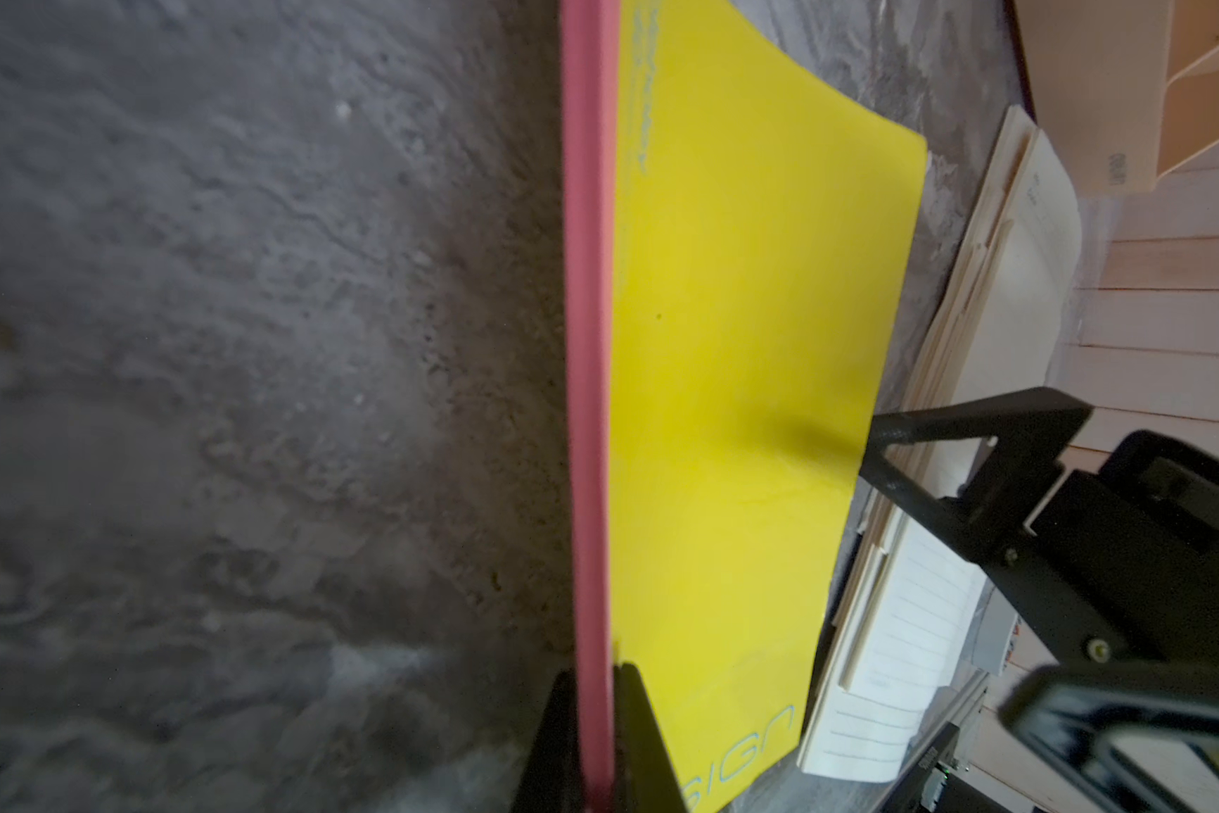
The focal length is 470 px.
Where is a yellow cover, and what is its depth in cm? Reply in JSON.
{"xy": [770, 184], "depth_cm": 10.9}
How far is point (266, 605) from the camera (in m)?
0.064
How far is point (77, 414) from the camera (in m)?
0.049
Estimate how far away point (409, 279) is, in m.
0.068
